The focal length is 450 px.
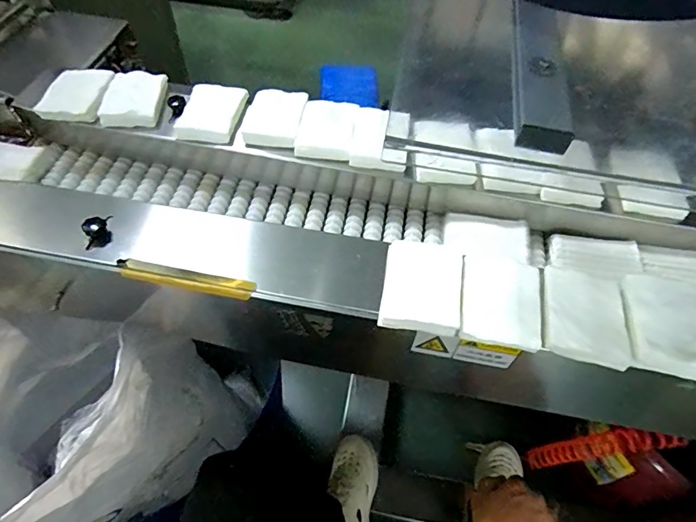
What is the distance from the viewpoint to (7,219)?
48.4 cm

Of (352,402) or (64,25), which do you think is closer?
(64,25)

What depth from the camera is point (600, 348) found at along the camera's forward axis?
16.37 inches

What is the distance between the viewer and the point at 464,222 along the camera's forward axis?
1.877 ft

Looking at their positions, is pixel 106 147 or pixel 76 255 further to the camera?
pixel 106 147

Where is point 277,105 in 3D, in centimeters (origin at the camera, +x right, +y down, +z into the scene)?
(-9.6, -21.0, 60.0)

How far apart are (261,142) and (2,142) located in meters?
0.383

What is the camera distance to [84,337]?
85.8cm

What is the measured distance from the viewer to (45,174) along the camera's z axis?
61.3 centimetres

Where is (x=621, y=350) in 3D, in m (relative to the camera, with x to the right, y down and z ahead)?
(0.251, 0.082, 0.415)

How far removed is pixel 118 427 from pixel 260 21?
102.04 inches

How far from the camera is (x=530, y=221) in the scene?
0.592m

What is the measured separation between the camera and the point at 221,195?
0.618 m

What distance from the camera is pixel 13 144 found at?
62.0cm

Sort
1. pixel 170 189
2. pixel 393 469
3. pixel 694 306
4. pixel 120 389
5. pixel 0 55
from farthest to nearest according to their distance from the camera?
1. pixel 393 469
2. pixel 0 55
3. pixel 170 189
4. pixel 120 389
5. pixel 694 306

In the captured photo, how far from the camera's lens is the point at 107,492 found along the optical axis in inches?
22.10

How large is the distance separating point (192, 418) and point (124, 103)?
1.561 feet

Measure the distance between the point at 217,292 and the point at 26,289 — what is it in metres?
0.350

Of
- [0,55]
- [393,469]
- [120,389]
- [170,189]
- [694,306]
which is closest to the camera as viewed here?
[694,306]

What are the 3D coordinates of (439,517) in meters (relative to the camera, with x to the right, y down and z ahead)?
(0.215, 0.605, 1.057)

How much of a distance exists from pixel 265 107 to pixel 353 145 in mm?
137

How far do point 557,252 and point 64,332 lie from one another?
0.855m

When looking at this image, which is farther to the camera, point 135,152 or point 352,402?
point 352,402
